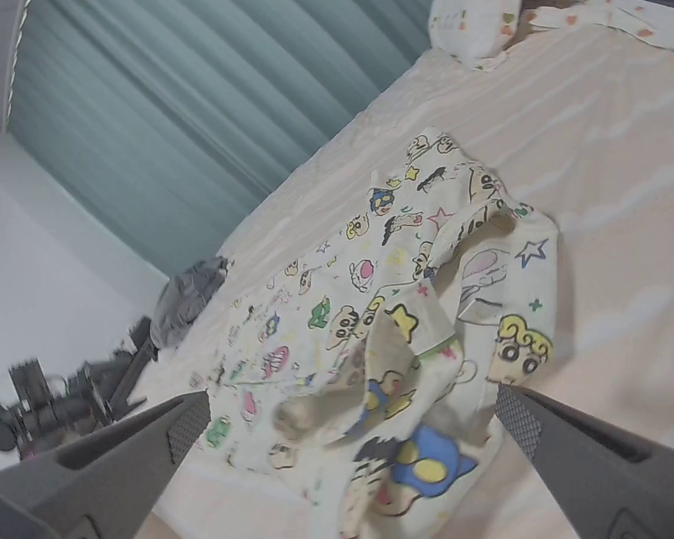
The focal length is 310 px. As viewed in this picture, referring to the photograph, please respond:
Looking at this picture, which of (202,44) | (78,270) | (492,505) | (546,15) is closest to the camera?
(492,505)

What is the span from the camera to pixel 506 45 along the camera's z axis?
44.2 cm

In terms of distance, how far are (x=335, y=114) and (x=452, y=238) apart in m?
1.559

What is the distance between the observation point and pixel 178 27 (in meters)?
1.296

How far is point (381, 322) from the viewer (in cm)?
17.7

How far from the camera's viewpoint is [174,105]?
5.343ft

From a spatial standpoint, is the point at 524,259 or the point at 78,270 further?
the point at 78,270

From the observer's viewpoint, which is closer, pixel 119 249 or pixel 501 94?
pixel 501 94

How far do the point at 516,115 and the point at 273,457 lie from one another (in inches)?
18.05

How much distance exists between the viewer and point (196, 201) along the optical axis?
212.0 cm

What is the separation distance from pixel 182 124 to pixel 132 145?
516 mm

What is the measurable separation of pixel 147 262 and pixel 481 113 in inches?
121.79

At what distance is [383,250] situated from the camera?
0.332 metres

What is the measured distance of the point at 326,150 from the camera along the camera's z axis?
47.61 inches

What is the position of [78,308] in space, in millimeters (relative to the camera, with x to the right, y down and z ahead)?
(-2260, 383, 2222)

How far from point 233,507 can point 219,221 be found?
217.3 cm

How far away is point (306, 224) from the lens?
68.2cm

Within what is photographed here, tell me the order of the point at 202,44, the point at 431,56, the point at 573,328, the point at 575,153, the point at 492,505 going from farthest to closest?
1. the point at 202,44
2. the point at 431,56
3. the point at 575,153
4. the point at 573,328
5. the point at 492,505

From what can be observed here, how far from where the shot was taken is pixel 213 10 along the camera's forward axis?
1223mm

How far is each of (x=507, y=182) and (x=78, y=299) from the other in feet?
10.355

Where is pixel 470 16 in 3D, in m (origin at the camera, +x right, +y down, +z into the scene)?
(0.259, -0.484, 0.449)

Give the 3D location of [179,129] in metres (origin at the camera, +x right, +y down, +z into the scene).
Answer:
(-1.030, -0.884, 1.743)

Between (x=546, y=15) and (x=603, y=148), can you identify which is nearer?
(x=603, y=148)
